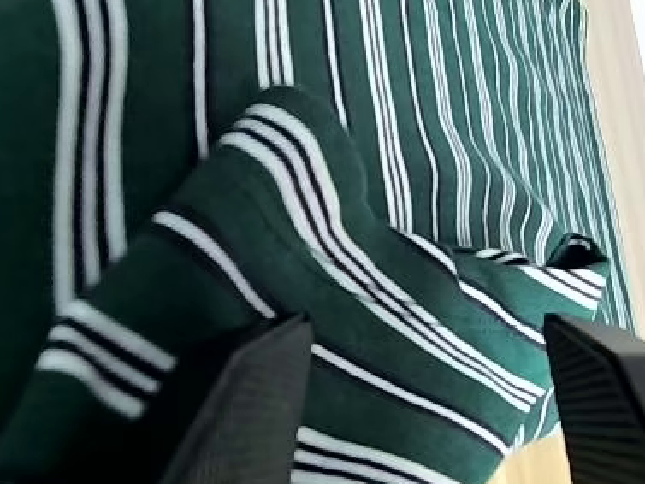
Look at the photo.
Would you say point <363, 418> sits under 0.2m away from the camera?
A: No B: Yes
B
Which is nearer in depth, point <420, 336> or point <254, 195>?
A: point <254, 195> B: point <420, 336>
A
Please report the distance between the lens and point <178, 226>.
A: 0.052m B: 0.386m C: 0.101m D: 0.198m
C
